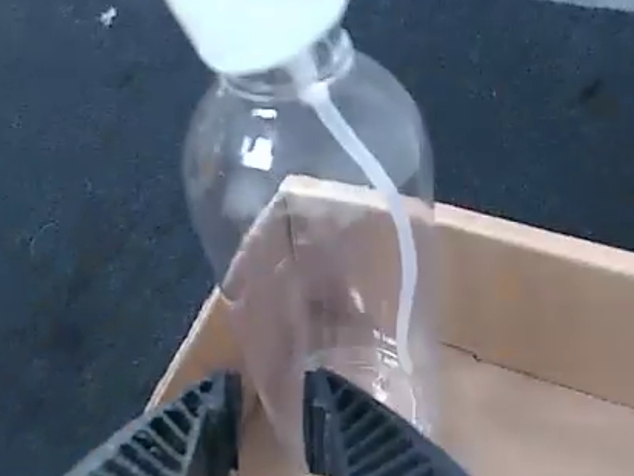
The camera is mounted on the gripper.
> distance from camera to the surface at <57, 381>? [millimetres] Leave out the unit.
194
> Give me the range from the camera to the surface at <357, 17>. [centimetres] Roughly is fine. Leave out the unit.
26
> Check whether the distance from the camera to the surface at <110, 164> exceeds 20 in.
no
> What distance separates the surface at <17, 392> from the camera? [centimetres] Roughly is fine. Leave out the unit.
19
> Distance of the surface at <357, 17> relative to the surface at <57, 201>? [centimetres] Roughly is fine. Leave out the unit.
12
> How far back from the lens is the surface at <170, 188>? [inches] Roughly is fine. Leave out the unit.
9
